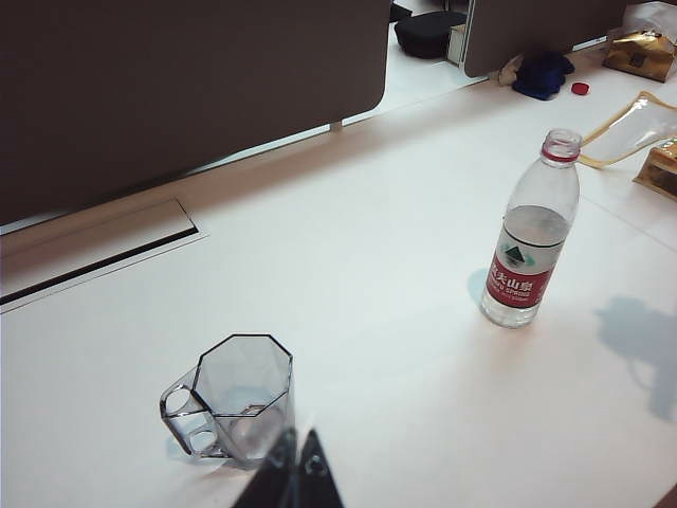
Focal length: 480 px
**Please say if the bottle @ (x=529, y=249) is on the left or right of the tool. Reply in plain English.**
To center on the bottle @ (x=529, y=249), the arm must translate right.

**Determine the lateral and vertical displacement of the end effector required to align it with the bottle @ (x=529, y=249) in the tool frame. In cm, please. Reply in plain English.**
The sideways and vertical offset from the gripper's axis to the bottle @ (x=529, y=249) is 18.1 cm to the right and 14.0 cm down.

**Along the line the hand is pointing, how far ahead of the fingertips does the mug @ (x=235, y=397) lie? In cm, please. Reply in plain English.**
The approach-axis offset between the TCP and the mug @ (x=235, y=397) is 27.0 cm.

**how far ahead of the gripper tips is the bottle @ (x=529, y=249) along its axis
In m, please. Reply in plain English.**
The approach depth from the fingertips to the bottle @ (x=529, y=249) is about 0.346 m.

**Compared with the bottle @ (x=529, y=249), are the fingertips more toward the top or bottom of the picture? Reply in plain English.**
The fingertips are nearer the bottom of the picture than the bottle @ (x=529, y=249).

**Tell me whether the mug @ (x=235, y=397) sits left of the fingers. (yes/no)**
Yes

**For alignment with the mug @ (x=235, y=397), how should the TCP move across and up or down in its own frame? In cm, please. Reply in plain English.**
The sideways and vertical offset from the gripper's axis to the mug @ (x=235, y=397) is 10.0 cm to the left and 26.2 cm down.

